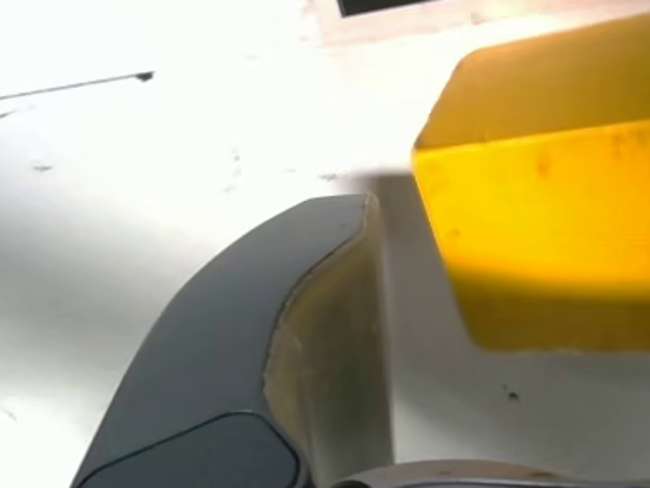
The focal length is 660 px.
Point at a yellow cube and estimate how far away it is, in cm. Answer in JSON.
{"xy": [566, 151], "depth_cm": 8.8}
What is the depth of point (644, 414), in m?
0.169
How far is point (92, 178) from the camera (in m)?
0.179
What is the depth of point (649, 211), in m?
0.090
